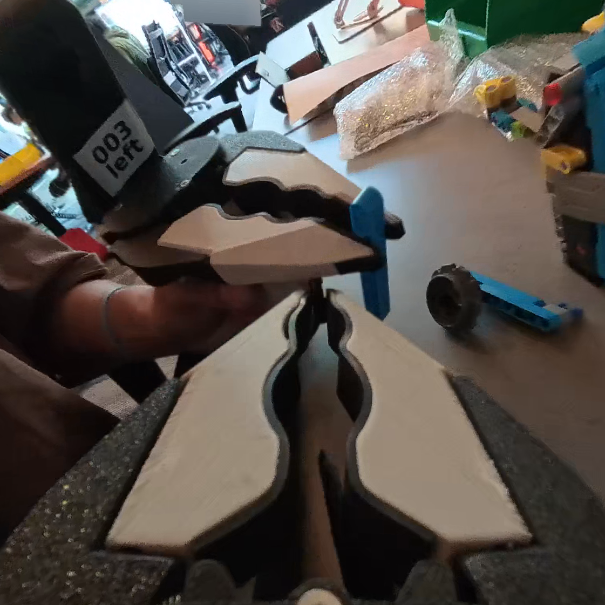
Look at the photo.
Input: The surface at (454, 517) is it farther from camera than the surface at (583, 218)?
Output: No
Input: Is the surface at (471, 336) farther from the camera than the surface at (362, 337), or is it the other way around? Tell me briefly.
Output: That would be the surface at (471, 336).
Input: Compute the norm of the vector from the surface at (471, 336) to the surface at (583, 218). Tell me briefly.
Output: I get 81 mm.
Input: 130 mm: is the surface at (428, 523) farther than that from the camera?
Output: No
Input: At what distance from the camera does the surface at (118, 185) appear? Tell me briefly.
Output: Maybe 239 mm.
Input: Measure the straight-line distance from the surface at (362, 337) to the surface at (118, 185). Tell me briefly.
Output: roughly 186 mm
Input: Work out how far the surface at (360, 32) is from the camera's viewpoint. Tell me briefly.
Output: Roughly 1006 mm from the viewpoint.
